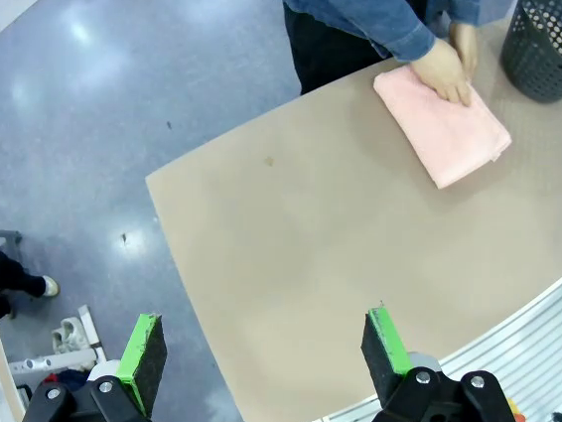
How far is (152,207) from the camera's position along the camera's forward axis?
166.3 centimetres

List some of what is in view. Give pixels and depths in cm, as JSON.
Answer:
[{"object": "grey floor", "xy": [69, 105], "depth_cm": 189.1}]

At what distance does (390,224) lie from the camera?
0.659 m

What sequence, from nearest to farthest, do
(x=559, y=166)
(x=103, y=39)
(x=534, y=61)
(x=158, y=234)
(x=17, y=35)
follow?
1. (x=534, y=61)
2. (x=559, y=166)
3. (x=158, y=234)
4. (x=103, y=39)
5. (x=17, y=35)

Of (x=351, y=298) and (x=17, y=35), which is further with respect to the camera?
(x=17, y=35)

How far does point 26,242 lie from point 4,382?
1.164 meters

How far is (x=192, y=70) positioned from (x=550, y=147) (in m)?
1.700

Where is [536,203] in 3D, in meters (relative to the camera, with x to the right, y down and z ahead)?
(0.541, -0.020, 0.627)

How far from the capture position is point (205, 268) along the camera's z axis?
2.239ft

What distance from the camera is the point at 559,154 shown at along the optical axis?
0.640 m

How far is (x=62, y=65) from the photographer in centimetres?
199.0

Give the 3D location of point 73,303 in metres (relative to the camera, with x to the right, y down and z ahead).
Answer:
(-1.082, 0.481, 1.628)

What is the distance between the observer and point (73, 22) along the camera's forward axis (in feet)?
6.849

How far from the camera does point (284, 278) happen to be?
661mm

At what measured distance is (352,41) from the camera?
714mm

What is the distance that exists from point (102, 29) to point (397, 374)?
260.9cm

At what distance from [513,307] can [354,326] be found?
0.329 meters

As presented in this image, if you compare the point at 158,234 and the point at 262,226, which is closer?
the point at 262,226
